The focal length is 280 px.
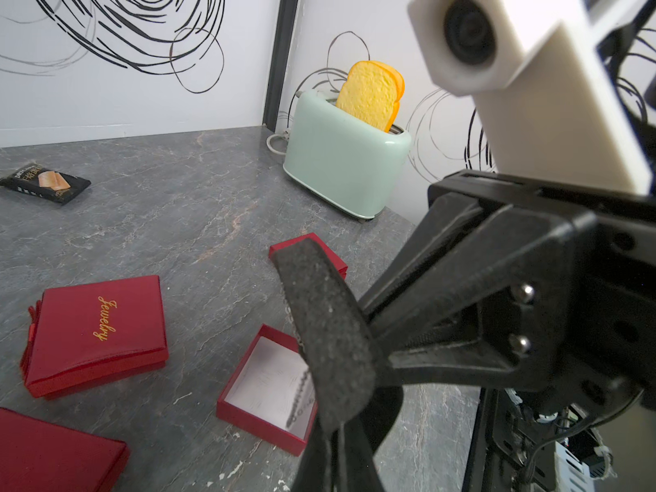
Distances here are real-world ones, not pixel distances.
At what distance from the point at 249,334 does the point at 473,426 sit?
27.4cm

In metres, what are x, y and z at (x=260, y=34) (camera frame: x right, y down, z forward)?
(-0.160, -0.470, 0.663)

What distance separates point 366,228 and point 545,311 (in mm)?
466

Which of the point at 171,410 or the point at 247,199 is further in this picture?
the point at 247,199

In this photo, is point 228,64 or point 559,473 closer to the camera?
point 559,473

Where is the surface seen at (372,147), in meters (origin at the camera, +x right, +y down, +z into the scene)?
(0.076, -0.156, 0.467)

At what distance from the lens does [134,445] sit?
0.708 ft

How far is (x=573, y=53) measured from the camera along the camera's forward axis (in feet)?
0.232

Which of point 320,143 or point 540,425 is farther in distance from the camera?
point 320,143

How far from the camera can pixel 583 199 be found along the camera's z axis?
3.67 inches

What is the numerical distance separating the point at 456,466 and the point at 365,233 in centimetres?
35.3

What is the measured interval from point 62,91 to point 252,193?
32.9 centimetres

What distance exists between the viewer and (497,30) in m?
0.071

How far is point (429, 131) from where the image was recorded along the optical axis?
0.591 meters

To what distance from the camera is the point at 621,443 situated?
351mm

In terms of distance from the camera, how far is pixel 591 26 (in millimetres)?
70

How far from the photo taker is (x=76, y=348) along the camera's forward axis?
219 millimetres

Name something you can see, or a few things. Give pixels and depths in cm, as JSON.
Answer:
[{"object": "open box", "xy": [257, 427], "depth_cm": 23.5}]
